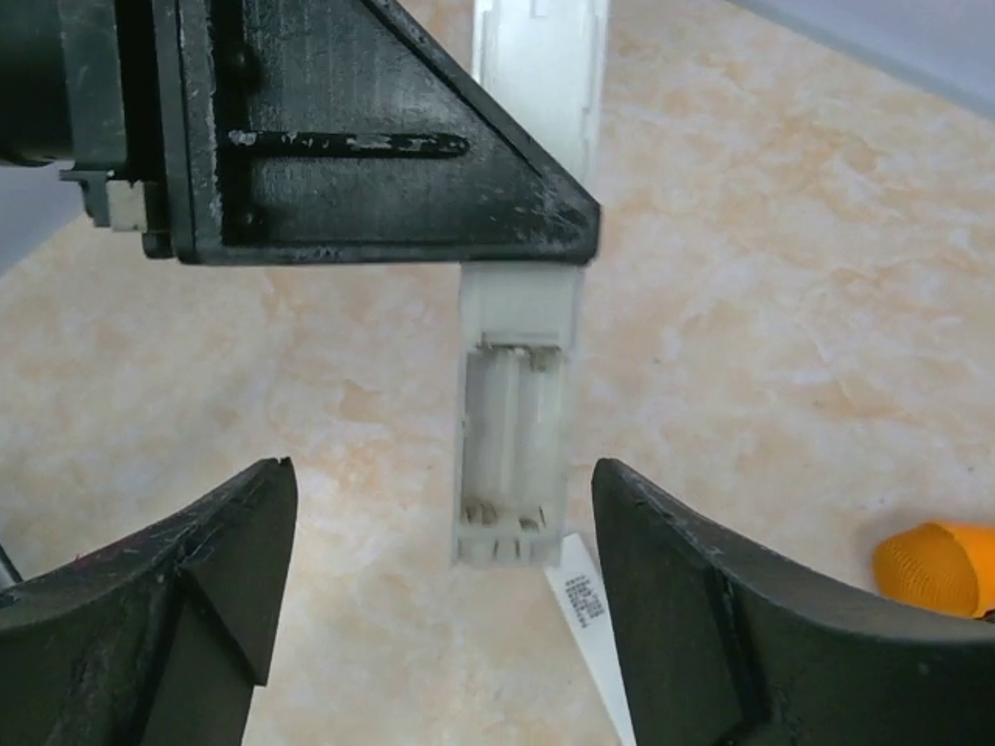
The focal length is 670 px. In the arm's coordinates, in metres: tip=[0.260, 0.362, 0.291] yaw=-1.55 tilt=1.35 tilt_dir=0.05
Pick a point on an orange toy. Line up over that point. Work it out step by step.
Orange toy: pixel (953, 568)
Going straight down, the gripper lands at: (455, 501)
Error right in the image ~ 0.219 m
Error up in the image ~ 0.016 m, after correcting for the viewing angle (in raw pixels, the point is below the landing spot)
Image right, in the arm's axes = (cos(yaw), sin(yaw)) = (cos(-1.55), sin(-1.55)) = (0.021, -1.000)
Image up, in the arm's axes = (-sin(yaw), cos(yaw)) = (1.000, 0.021)
Move = error right * image right + error up * image up = 0.219 * (0.021, -1.000) + 0.016 * (1.000, 0.021) = (0.021, -0.219) m
New position = tip + move = (0.260, 0.362) + (0.021, -0.219) = (0.281, 0.143) m
Length of the move = sqrt(0.021**2 + (-0.219)**2) = 0.220 m
Lined up to begin with (within 0.02 m)? 0.220 >= 0.02, so no
